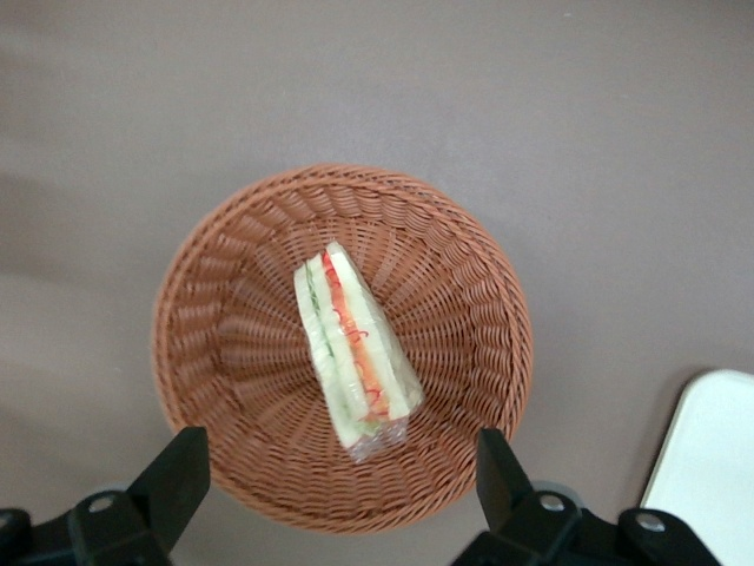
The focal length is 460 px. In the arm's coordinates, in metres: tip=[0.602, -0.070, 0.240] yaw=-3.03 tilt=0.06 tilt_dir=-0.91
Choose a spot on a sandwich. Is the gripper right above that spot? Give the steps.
Sandwich: pixel (354, 354)
Spot straight below the gripper: (366, 345)
Offset right in the picture ≈ -0.009 m
Offset up in the picture ≈ -0.006 m
Picture right, in the arm's axes = (cos(yaw), sin(yaw)) = (cos(-3.03), sin(-3.03)) = (-0.994, -0.111)
Picture up, in the arm's axes = (-sin(yaw), cos(yaw)) = (0.111, -0.994)
Move = offset right × picture right + offset up × picture up = -0.009 × (-0.994, -0.111) + (-0.006) × (0.111, -0.994) = (0.008, 0.007) m
New position = tip + move = (0.602, -0.070) + (0.008, 0.007) = (0.610, -0.063) m
Distance to move = √(0.008² + 0.007²) = 0.011 m
Lined up (within 0.02 m)? 0.011 < 0.02, so yes
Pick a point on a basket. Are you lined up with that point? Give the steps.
Basket: pixel (236, 211)
Spot straight below the gripper: (366, 345)
Offset right in the picture ≈ -0.096 m
Offset up in the picture ≈ 0.089 m
Picture right, in the arm's axes = (cos(yaw), sin(yaw)) = (cos(-3.03), sin(-3.03)) = (-0.994, -0.111)
Picture up, in the arm's axes = (-sin(yaw), cos(yaw)) = (0.111, -0.994)
Move = offset right × picture right + offset up × picture up = -0.096 × (-0.994, -0.111) + 0.089 × (0.111, -0.994) = (0.105, -0.078) m
New position = tip + move = (0.602, -0.070) + (0.105, -0.078) = (0.707, -0.148) m
Distance to move = √(0.105² + (-0.078)²) = 0.131 m
Lined up (within 0.02 m)? 0.131 ≥ 0.02, so no
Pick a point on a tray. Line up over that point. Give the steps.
Tray: pixel (713, 471)
Spot straight below the gripper: (366, 345)
Offset right in the picture ≈ 0.304 m
Offset up in the picture ≈ -0.140 m
Picture right, in the arm's axes = (cos(yaw), sin(yaw)) = (cos(-3.03), sin(-3.03)) = (-0.994, -0.111)
Picture up, in the arm's axes = (-sin(yaw), cos(yaw)) = (0.111, -0.994)
Move = offset right × picture right + offset up × picture up = 0.304 × (-0.994, -0.111) + (-0.140) × (0.111, -0.994) = (-0.318, 0.105) m
New position = tip + move = (0.602, -0.070) + (-0.318, 0.105) = (0.284, 0.035) m
Distance to move = √((-0.318)² + 0.105²) = 0.335 m
Already lined up (within 0.02 m)? 0.335 ≥ 0.02, so no
